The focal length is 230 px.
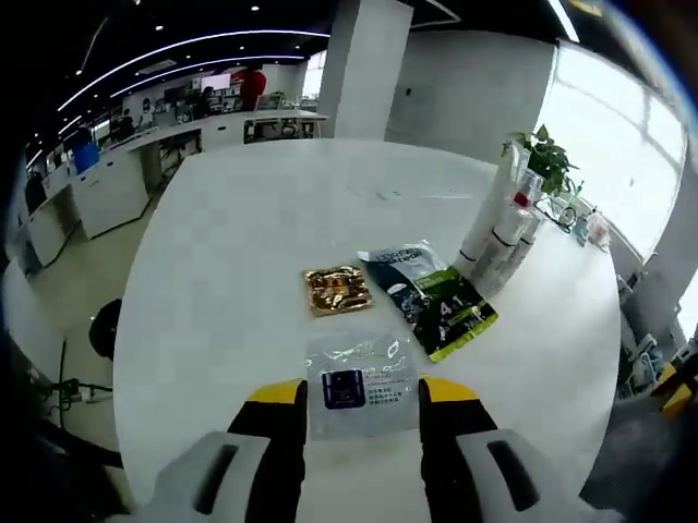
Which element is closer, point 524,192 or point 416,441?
point 416,441

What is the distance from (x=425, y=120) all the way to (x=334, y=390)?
3271mm

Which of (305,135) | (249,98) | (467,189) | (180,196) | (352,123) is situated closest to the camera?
(180,196)

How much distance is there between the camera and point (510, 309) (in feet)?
0.87

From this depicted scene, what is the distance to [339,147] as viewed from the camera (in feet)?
2.34

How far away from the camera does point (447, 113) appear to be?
2.17 meters

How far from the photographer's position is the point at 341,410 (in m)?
0.10

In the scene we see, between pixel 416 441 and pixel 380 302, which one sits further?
pixel 380 302

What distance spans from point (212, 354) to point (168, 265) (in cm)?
15.6

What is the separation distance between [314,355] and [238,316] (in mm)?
119

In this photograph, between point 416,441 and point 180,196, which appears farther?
point 180,196

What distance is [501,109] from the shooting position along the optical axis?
64.01 inches

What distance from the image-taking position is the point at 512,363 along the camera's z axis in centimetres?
20.4

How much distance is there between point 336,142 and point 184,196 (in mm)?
615

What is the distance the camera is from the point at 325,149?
669mm

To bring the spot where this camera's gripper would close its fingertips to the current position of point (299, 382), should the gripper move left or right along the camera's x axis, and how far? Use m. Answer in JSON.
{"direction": "left", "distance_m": 0.028}

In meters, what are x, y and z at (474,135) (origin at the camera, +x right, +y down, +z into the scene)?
(1.306, -1.597, 2.023)

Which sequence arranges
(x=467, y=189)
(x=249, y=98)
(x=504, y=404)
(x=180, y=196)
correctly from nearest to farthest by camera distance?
(x=504, y=404), (x=180, y=196), (x=467, y=189), (x=249, y=98)

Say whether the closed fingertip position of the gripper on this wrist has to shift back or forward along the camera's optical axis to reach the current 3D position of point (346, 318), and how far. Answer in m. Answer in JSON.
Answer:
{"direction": "forward", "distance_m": 0.096}

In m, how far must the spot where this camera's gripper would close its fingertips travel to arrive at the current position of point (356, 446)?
0.07

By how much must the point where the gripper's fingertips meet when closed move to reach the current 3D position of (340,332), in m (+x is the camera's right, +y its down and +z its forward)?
(-0.015, 0.002, 0.084)

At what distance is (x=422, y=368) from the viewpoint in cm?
19.2

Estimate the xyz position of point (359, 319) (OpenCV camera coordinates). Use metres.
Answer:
(-0.001, 0.043, 0.222)

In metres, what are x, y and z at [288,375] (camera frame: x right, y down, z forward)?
(-0.058, 0.080, 0.169)

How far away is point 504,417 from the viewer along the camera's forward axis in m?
0.16

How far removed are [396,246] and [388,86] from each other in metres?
2.73

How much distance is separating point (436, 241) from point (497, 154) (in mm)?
2413
